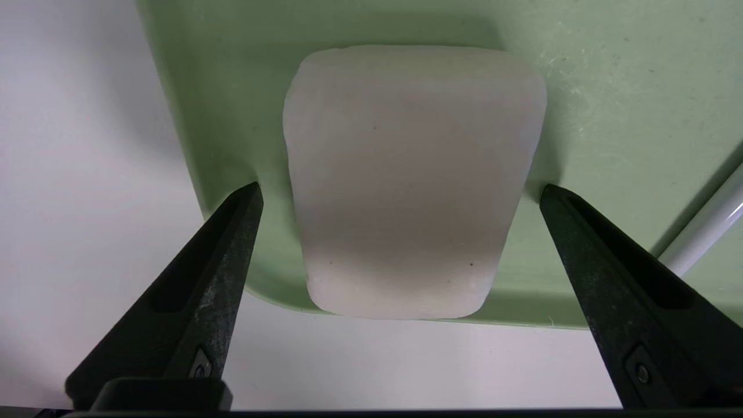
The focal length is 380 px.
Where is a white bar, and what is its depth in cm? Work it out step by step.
Position in the image: (407, 179)
Edges: (291, 182), (525, 182)
Span in pixels = 525 - 291 = 234 px
True span ≈ 5.8 cm
Distance from the camera = focal length × true span / span in pixels = 380 × 5.8 / 234 = 9.4 cm
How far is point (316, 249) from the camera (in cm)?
10.8
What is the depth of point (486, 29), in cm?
9.6
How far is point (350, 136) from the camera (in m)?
0.09
